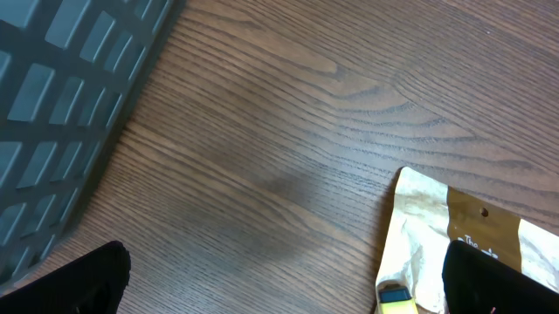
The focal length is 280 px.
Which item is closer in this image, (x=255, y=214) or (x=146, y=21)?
(x=146, y=21)

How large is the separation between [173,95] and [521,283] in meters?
0.242

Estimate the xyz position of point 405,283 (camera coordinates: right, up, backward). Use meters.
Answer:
(0.096, -0.097, -0.218)

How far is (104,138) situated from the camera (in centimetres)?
21.2

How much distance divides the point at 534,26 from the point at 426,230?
0.657ft

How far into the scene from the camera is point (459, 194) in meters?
0.237

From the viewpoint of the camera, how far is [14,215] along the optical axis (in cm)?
15.1

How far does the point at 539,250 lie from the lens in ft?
0.767

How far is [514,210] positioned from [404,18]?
190 mm

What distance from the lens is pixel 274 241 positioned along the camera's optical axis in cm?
24.0

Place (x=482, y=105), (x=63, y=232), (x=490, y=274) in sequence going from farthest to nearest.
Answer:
(x=482, y=105)
(x=63, y=232)
(x=490, y=274)

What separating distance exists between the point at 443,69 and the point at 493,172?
98 mm

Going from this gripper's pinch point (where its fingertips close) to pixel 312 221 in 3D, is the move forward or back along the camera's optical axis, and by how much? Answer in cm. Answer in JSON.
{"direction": "forward", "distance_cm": 14.5}

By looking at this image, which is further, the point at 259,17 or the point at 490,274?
the point at 259,17

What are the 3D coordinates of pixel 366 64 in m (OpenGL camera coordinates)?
(0.072, 0.079, -0.240)

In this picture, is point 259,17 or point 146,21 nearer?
point 146,21

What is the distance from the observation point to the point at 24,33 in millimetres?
111

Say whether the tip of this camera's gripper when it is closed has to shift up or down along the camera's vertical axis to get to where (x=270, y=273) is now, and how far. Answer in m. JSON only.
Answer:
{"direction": "down", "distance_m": 0.065}

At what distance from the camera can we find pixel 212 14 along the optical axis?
0.239m

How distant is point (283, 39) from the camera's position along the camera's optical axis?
0.785 feet

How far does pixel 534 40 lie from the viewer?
0.241m

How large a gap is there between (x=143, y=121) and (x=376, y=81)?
0.200m

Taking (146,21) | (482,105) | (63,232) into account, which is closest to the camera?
(146,21)

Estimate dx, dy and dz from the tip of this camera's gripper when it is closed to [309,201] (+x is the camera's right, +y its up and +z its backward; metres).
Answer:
(0.025, -0.003, -0.145)

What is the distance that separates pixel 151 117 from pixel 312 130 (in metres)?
0.136

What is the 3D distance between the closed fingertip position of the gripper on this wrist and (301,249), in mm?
153

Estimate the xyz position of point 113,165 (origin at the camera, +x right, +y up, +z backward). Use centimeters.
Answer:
(-14.2, -0.6, -23.9)
